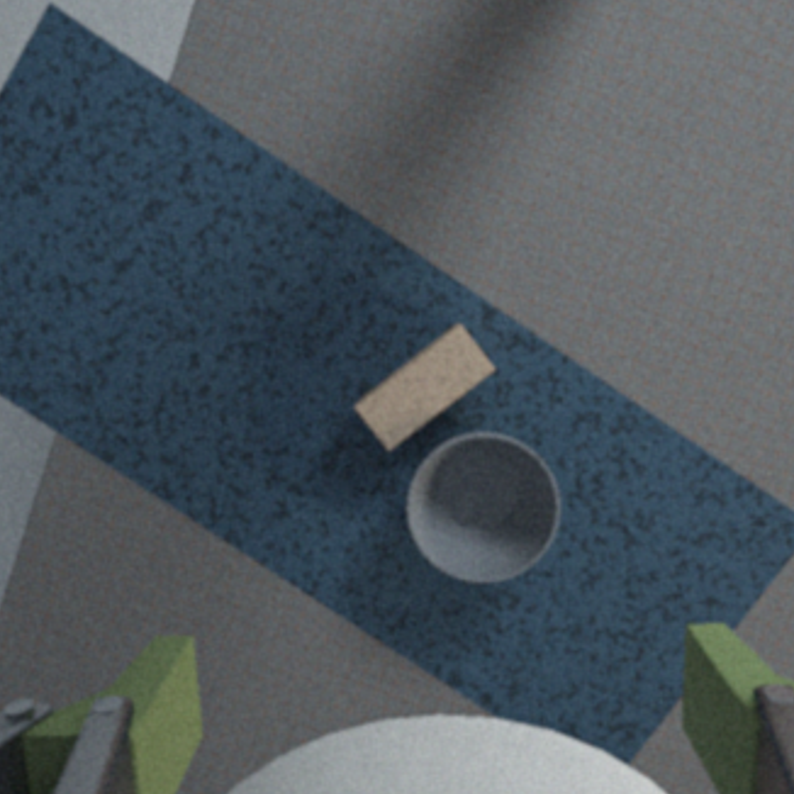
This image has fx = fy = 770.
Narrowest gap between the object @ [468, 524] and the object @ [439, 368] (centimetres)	1.8 cm
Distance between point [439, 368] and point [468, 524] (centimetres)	12.1 cm
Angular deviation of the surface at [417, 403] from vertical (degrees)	90°
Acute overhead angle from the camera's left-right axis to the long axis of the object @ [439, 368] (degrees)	38°
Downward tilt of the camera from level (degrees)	83°
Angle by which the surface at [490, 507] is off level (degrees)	0°
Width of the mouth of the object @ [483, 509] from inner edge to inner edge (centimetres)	9.5 cm
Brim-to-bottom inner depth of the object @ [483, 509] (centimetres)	4.8 cm
